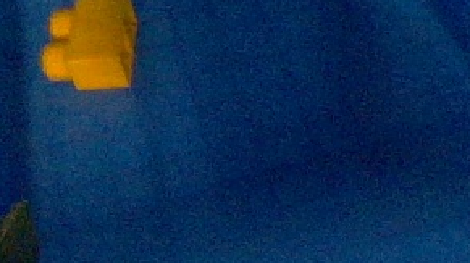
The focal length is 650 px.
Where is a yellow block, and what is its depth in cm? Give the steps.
Position in the image: (96, 39)
Edge pixels: (49, 41), (136, 41)
Size in pixels = 136 - 49 = 87 px
Actual size ≈ 5.9 cm
Depth = focal length * actual size / size in pixels = 650 * 5.9 / 87 = 44.1 cm
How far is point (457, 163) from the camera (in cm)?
39.5
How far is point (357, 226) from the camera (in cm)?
37.5
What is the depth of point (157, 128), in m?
0.433
